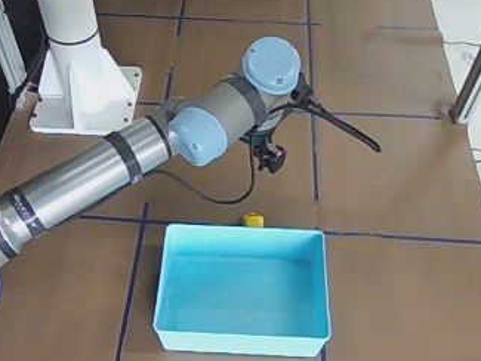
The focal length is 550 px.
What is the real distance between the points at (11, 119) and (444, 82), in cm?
119.5
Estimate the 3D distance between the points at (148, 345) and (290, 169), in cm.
56.7
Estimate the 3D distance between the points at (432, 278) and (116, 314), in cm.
67.3
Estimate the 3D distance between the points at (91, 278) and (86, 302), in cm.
5.7
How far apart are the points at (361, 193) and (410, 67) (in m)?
0.519
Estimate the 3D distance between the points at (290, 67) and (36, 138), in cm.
89.3
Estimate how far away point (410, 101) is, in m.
1.498
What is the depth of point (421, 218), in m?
1.264
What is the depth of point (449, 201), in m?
1.292
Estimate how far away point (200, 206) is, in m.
1.273
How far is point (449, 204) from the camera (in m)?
1.286
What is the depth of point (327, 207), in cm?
127.7
